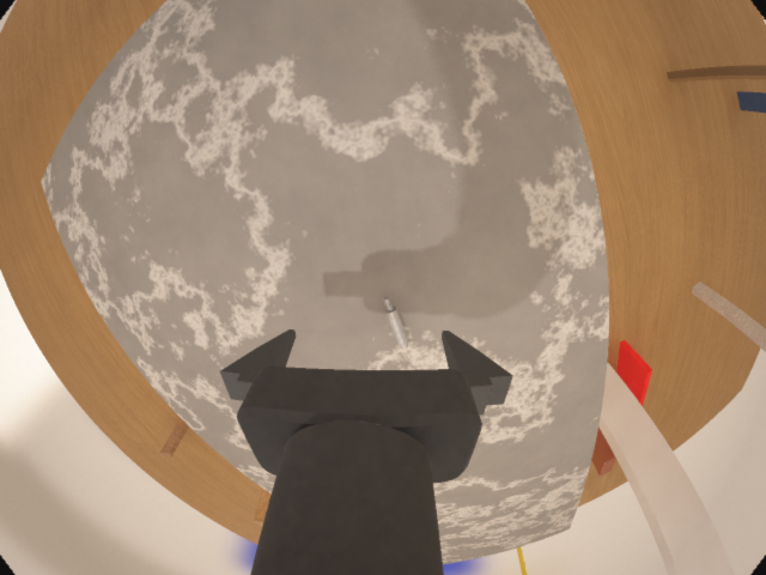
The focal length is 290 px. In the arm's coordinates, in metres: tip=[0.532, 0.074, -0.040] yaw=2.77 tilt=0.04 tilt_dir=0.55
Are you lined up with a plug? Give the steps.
Plug: at (395, 324)
Where the gripper would land: (373, 291)
Gap right in the picture: about 0.019 m
Gap up in the picture: about -0.024 m
Picture right, in the arm's axes = (cos(yaw), sin(yaw)) = (cos(2.77), sin(2.77)) = (-0.932, 0.363)
Picture up, in the arm's axes = (-sin(yaw), cos(yaw)) = (-0.363, -0.932)
Move = gap right * picture right + gap up * picture up = 0.019 * (-0.932, 0.363) + (-0.024) * (-0.363, -0.932) = (-0.009, 0.029) m
Goal = tip + move = (0.532, 0.074) + (-0.009, 0.029) = (0.523, 0.103) m
Distance to move = sqrt((-0.009)^2 + 0.029^2) = 0.030 m
Lined up (within 0.02 m)? 0.030 >= 0.02, so no
